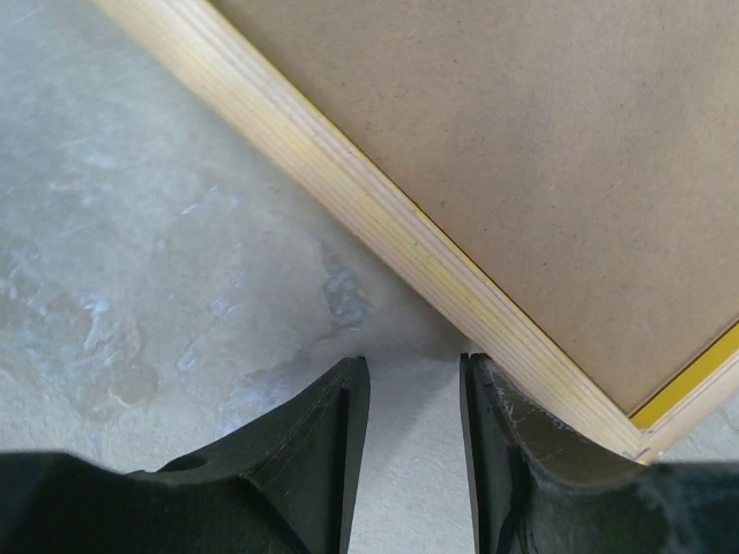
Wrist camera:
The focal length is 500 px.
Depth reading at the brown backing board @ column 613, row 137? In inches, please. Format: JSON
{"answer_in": 5.3}
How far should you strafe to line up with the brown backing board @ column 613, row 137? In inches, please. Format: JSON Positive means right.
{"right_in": 2.1}
